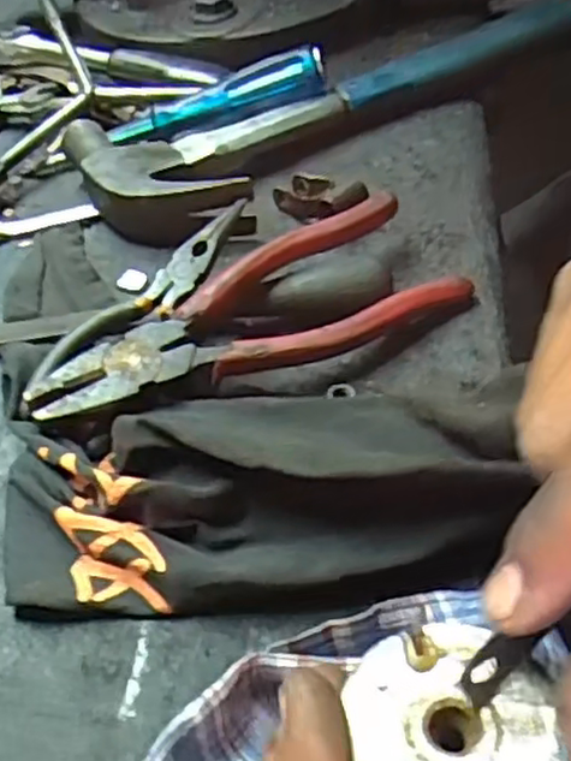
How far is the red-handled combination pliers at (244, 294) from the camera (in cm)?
36.3
